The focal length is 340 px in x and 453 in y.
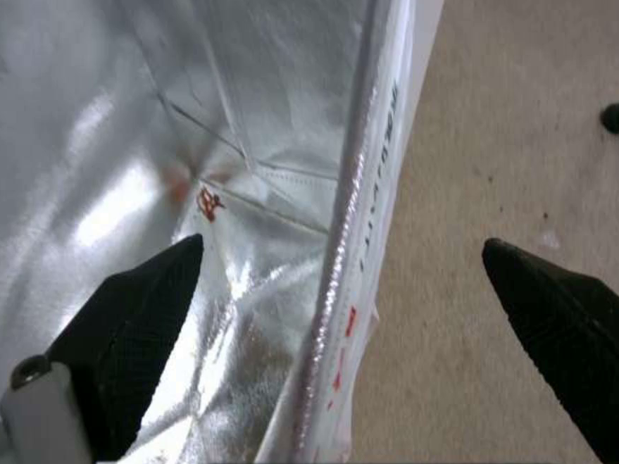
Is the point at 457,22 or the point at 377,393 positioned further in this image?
the point at 457,22

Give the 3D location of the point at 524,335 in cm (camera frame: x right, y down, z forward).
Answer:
(6.2, 2.2, 9.7)

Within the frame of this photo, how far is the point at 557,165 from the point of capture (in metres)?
0.382

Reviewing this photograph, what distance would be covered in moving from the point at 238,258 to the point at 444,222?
0.729 ft

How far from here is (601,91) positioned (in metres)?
0.411

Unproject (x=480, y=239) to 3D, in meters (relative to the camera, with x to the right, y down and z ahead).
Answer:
(0.180, 0.006, 0.359)

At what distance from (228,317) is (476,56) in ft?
1.273

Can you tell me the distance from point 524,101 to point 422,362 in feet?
0.907

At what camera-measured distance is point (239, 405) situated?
1.049ft

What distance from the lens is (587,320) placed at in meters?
0.077

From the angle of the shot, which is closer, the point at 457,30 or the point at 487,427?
the point at 487,427

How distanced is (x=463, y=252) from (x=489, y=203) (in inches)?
2.17

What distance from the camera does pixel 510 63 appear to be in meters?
0.428

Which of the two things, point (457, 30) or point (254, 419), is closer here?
point (254, 419)

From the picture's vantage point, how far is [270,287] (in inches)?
13.98

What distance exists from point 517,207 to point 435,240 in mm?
97

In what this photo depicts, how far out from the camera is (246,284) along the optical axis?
0.356 meters

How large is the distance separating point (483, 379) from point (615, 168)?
0.253m

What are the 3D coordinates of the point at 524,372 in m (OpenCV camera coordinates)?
(0.202, 0.099, 0.318)

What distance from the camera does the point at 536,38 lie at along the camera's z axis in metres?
0.441

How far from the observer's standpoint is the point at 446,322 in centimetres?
33.4
